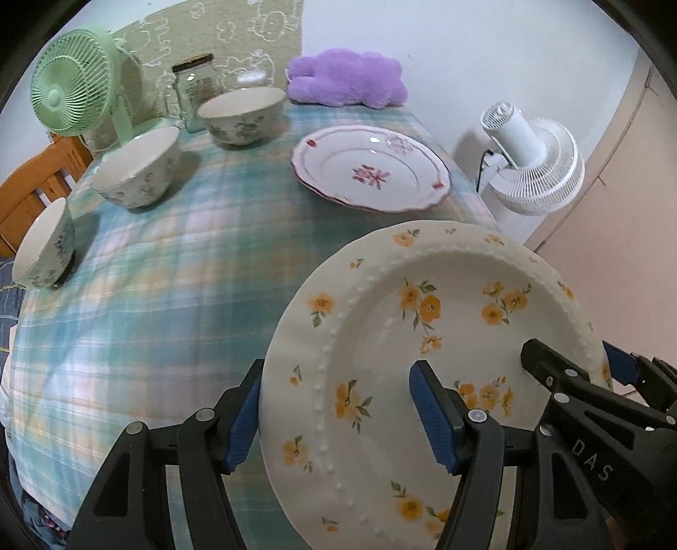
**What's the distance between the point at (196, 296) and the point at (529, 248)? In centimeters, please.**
131.1 centimeters

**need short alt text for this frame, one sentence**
A black gripper in front of a large flower-patterned plate, with bowls, another plate and a purple plush toy behind it.

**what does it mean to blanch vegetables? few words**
Boil briefly, then chill in ice water

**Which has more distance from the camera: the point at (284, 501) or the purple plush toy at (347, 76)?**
the purple plush toy at (347, 76)

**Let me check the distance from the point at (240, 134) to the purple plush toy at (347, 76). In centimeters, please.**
24.3 centimeters

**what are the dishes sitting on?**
A table with a plaid cloth

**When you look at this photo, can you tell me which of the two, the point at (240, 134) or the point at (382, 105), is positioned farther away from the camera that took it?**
the point at (382, 105)

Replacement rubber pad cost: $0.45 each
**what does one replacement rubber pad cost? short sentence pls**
One replacement rubber pad costs $0.45.

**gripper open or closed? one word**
Open

